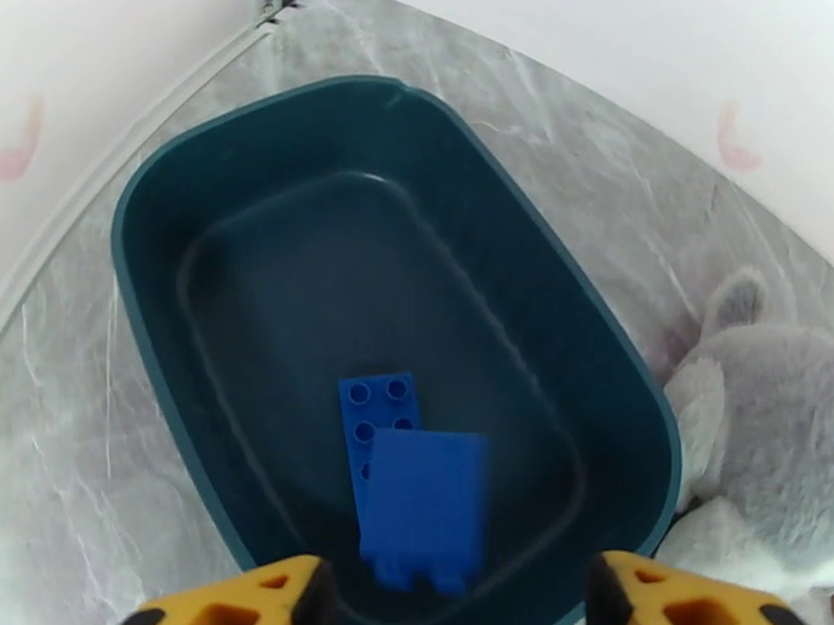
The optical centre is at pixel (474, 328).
Q: From the gripper camera's point of view, where exactly is the plush dog? Please answer with x, y, z in centimetres using the axes x right, y down, z forward.
A: (13.2, 4.6, 14.7)
